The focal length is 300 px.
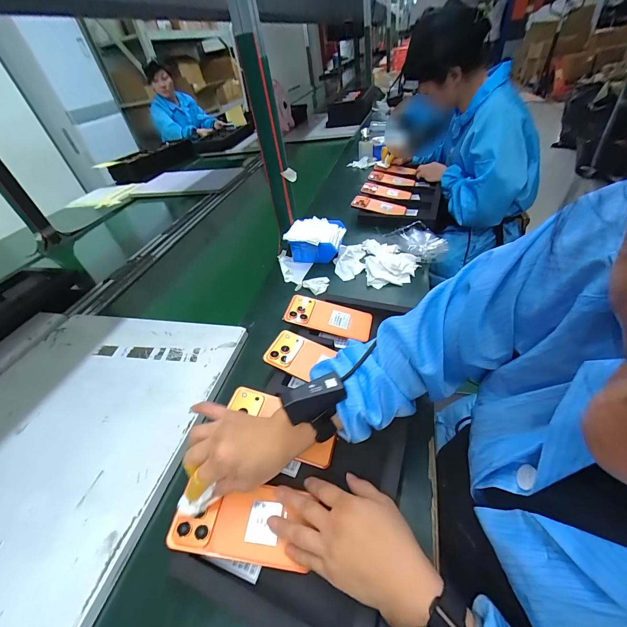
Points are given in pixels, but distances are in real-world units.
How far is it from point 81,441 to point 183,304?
0.929 meters

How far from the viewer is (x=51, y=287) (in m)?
0.779

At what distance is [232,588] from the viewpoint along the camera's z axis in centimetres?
30.8

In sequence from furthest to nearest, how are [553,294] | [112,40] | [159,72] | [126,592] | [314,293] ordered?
[112,40] → [159,72] → [314,293] → [126,592] → [553,294]

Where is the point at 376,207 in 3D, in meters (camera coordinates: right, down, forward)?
(0.181, -0.306, 0.873)

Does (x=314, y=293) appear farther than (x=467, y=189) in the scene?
No

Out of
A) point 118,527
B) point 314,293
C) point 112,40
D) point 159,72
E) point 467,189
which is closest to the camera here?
point 118,527

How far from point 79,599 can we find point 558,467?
470 millimetres

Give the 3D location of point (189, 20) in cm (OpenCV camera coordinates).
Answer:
(-69.0, -163.6, 169.3)

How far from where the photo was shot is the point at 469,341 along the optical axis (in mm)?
286

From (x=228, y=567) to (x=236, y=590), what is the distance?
0.030 meters

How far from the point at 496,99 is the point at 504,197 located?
0.223 m

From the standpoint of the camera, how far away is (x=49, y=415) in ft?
1.593

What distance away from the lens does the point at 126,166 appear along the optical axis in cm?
145.2

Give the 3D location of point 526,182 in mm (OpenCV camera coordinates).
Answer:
(534, -328, 758)

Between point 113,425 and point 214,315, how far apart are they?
938 mm

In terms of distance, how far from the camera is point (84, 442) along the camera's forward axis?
449 millimetres

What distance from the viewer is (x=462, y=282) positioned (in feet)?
1.038

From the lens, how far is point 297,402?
315mm

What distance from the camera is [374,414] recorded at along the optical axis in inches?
13.17

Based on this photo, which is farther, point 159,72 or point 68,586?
point 159,72

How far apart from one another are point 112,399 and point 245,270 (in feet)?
2.595

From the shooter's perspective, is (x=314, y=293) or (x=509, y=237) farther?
(x=509, y=237)
